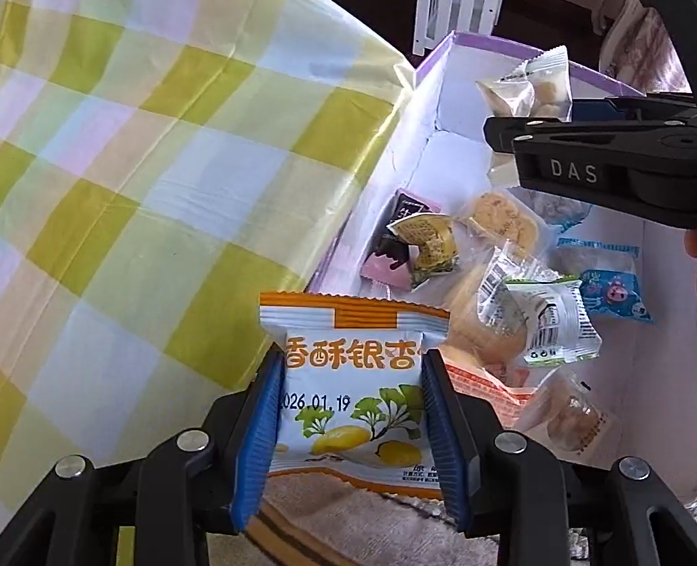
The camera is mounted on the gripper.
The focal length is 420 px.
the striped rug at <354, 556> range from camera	0.107 metres
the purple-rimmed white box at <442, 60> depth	0.295 metres
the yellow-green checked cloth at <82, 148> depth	0.206 metres
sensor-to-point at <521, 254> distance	0.281 metres
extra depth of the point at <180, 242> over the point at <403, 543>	0.068 metres
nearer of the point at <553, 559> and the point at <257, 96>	the point at <553, 559>
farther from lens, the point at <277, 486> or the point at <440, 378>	the point at <277, 486>
